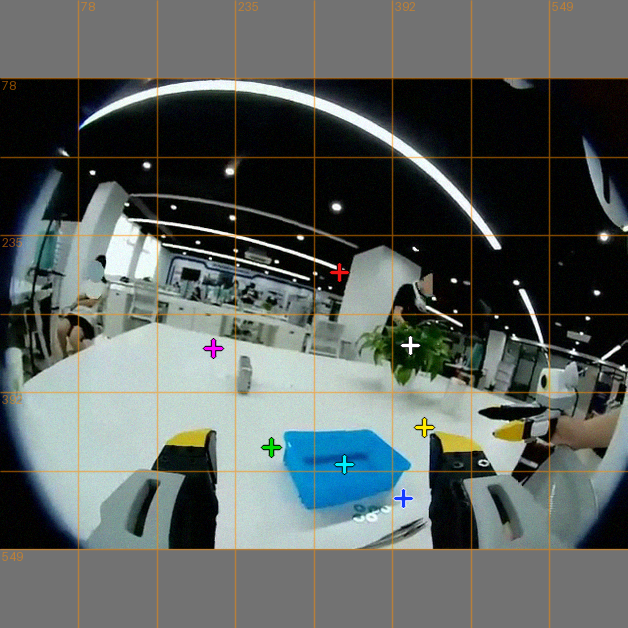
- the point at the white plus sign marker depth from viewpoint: 721mm
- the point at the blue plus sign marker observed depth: 228mm
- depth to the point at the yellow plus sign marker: 519mm
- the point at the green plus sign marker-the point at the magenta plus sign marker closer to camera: The point at the green plus sign marker
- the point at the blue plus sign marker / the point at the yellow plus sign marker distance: 339mm
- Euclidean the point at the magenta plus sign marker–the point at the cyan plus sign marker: 716mm
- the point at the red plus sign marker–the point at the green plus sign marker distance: 5074mm
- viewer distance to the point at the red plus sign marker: 5035mm
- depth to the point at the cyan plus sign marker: 300mm
